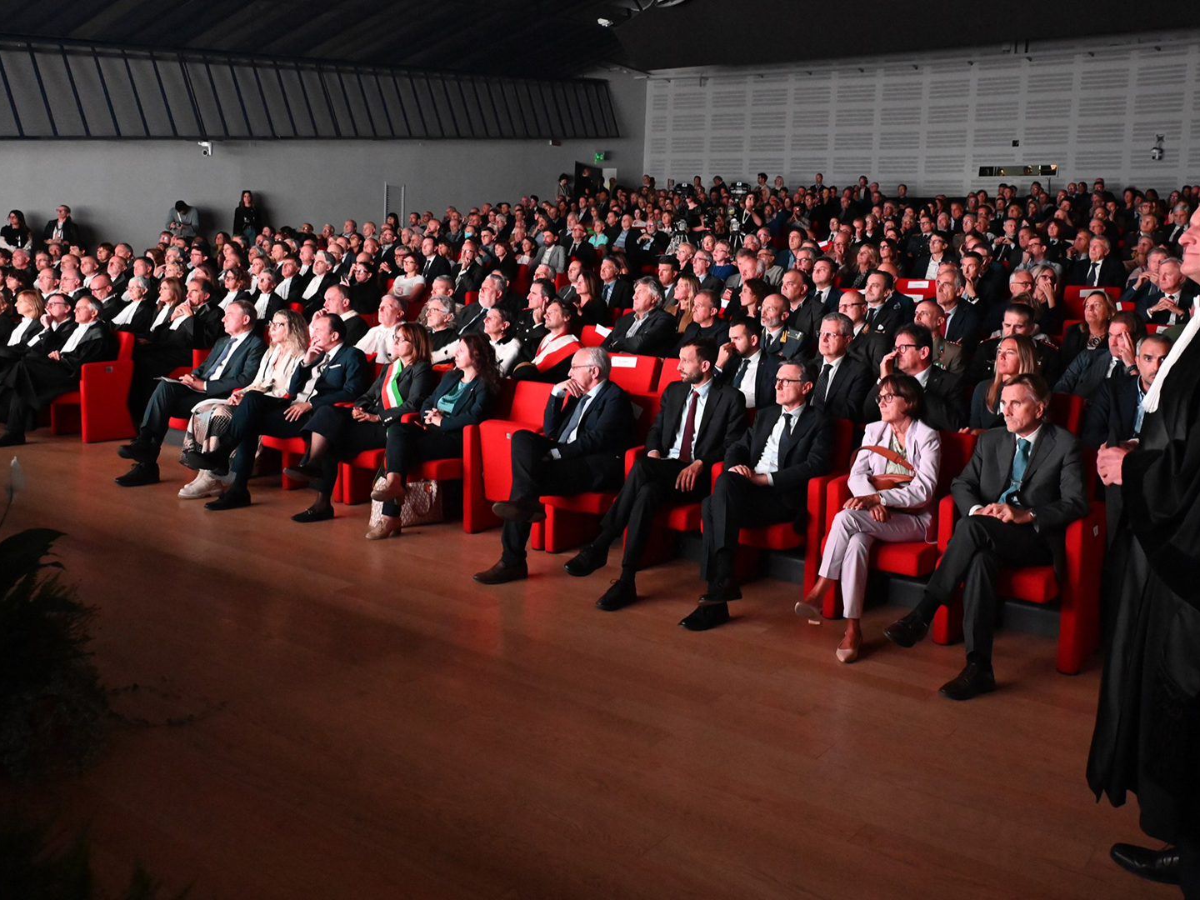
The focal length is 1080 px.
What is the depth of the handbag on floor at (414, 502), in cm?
539.5
